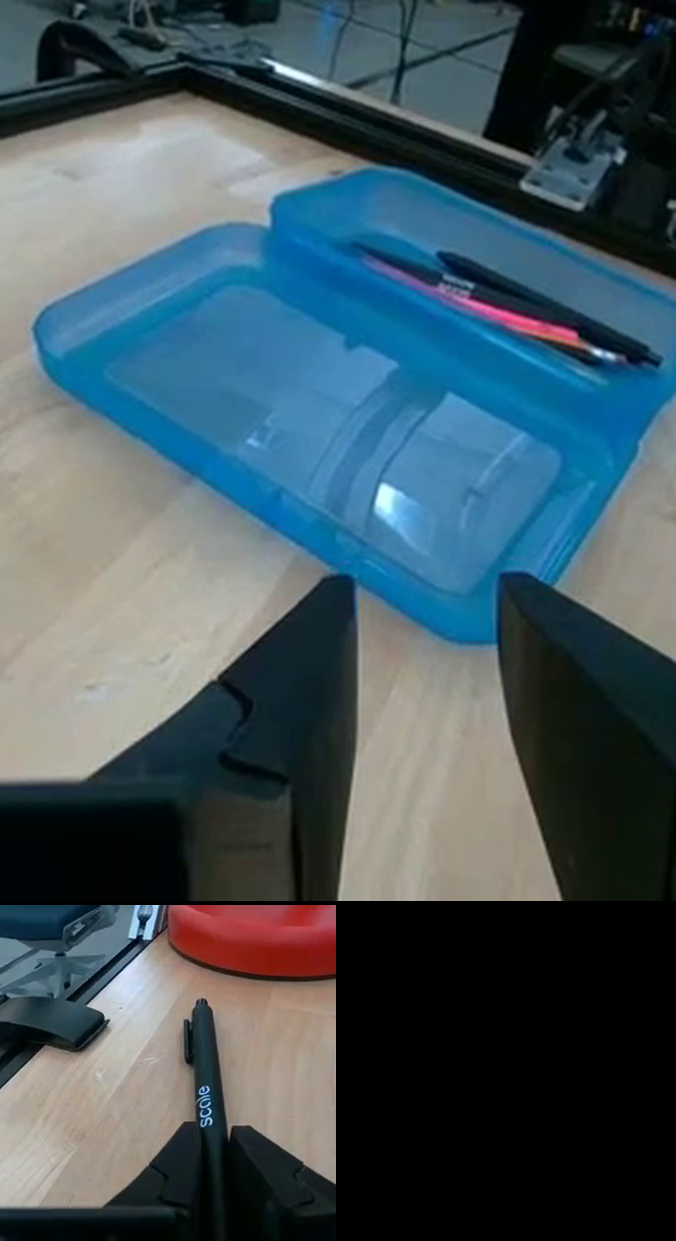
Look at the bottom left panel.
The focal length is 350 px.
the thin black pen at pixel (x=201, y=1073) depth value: 5 inches.
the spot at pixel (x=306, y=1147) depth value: 4 inches.
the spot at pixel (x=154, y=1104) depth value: 5 inches.
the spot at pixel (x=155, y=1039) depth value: 6 inches.
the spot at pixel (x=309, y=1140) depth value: 5 inches.
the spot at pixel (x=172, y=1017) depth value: 7 inches.
